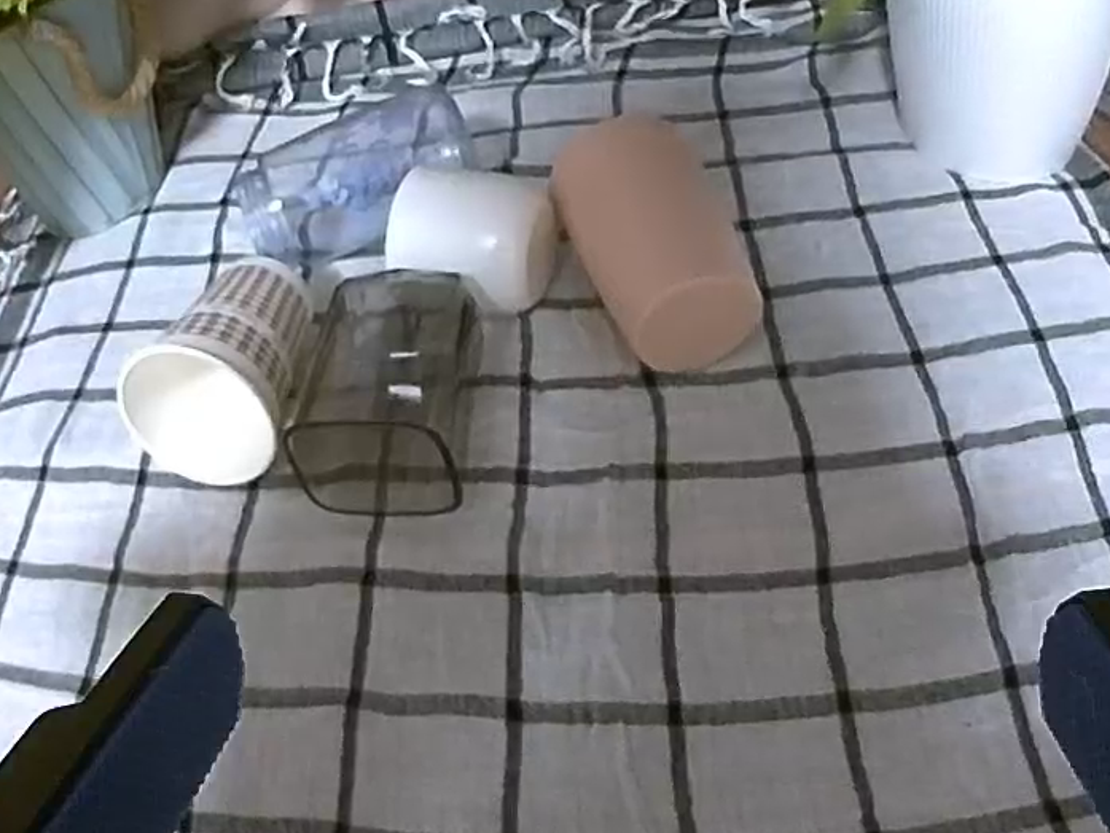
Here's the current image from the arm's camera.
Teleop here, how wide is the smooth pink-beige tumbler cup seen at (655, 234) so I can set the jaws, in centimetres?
The width across the smooth pink-beige tumbler cup seen at (655, 234) works out to 6.8 cm.

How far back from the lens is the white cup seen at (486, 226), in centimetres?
The distance from the camera to the white cup seen at (486, 226) is 44.0 cm.

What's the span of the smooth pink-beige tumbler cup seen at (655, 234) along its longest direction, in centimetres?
The maximum extent of the smooth pink-beige tumbler cup seen at (655, 234) is roughly 12.6 cm.

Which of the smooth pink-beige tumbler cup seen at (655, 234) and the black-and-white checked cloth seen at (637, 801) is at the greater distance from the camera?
When the smooth pink-beige tumbler cup seen at (655, 234) and the black-and-white checked cloth seen at (637, 801) are compared by camera distance, the farther is the smooth pink-beige tumbler cup.

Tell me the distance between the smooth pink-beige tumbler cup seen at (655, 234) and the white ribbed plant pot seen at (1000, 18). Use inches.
The segment joining the smooth pink-beige tumbler cup seen at (655, 234) and the white ribbed plant pot seen at (1000, 18) has a length of 8.1 in.

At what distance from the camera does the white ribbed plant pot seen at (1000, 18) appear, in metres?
The distance between the lens and the white ribbed plant pot seen at (1000, 18) is 0.446 m.

